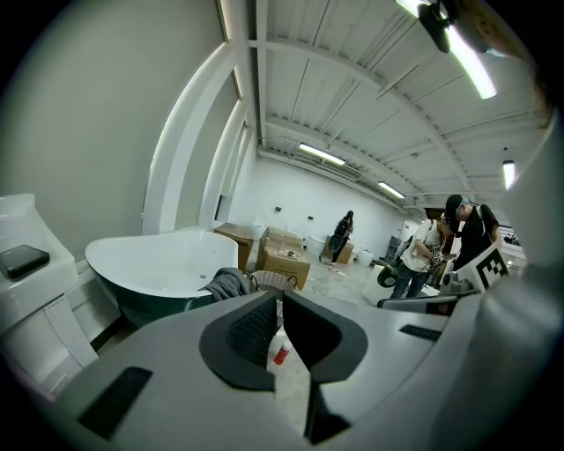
Input: In this picture, how far from the camera is the point at <387, 294>?
Output: The depth is 1.52 m.
Input: Compare the point at <218, 136> with the point at <256, 173>: which one is closer to the camera?
Output: Looks like the point at <218, 136>.
Input: Checking: how far is the point at <365, 271> from my camera right now?
Output: 3.37 m.
Input: Pick the nearer of the point at <312, 261> and the point at <250, 108>.
Output: The point at <250, 108>, I think.
Input: Depth of the point at <287, 116> from the viewer?
Output: Looks like 2.26 m.
Input: How far are the point at <256, 173> and the point at <365, 271> from each other?
Output: It's about 4.33 m.
Input: Could you tell me how far apart the point at <218, 136> and the point at <287, 116> really are?
Output: Just about 1.59 m.
Input: Tell me how far it is between the point at <250, 108> and the point at <387, 294>.
Output: Roughly 3.75 m in a straight line.
